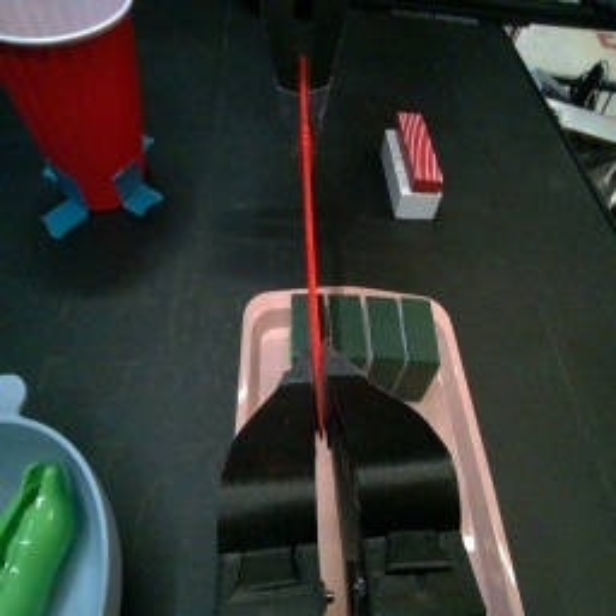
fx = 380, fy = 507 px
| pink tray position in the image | (480, 484) |
